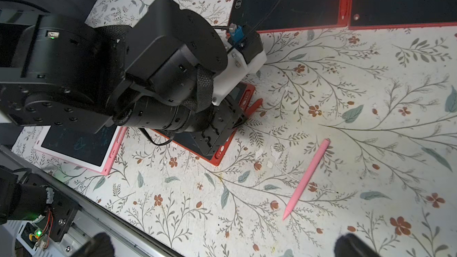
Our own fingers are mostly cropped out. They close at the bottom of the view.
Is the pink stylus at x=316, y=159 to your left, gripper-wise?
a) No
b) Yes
a
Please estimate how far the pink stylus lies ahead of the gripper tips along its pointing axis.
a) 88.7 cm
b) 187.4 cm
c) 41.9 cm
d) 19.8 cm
d
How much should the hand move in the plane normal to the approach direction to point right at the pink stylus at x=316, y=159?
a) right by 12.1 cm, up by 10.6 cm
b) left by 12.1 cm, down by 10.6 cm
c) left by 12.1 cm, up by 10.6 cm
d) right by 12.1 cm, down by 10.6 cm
d
